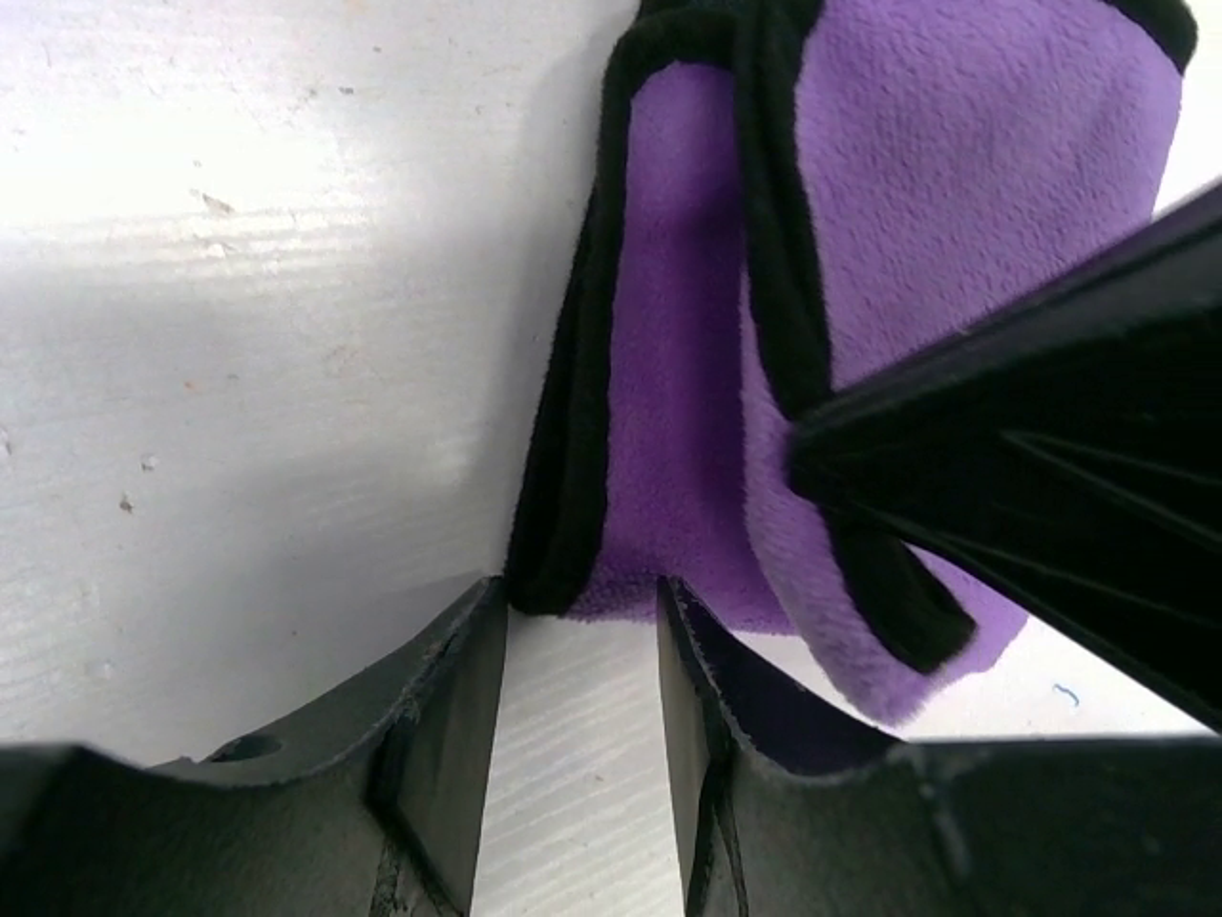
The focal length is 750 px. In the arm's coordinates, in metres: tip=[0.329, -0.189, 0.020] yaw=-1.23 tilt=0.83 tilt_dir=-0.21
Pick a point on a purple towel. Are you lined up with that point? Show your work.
Purple towel: at (969, 144)
Where the gripper would land if lowered vertically: (582, 587)
Error right in the picture ≈ 0.071 m
Error up in the picture ≈ 0.087 m
Picture right, in the arm's axes = (cos(yaw), sin(yaw)) = (cos(-1.23), sin(-1.23)) = (0.334, -0.942)
Picture up, in the arm's axes = (-sin(yaw), cos(yaw)) = (0.942, 0.334)
Move = error right · picture right + error up · picture up = 0.071 · (0.334, -0.942) + 0.087 · (0.942, 0.334) = (0.106, -0.038) m
New position = tip + move = (0.329, -0.189) + (0.106, -0.038) = (0.435, -0.227) m
Distance to move = √(0.106² + (-0.038)²) = 0.113 m
Lined up (within 0.02 m)? 0.113 ≥ 0.02, so no
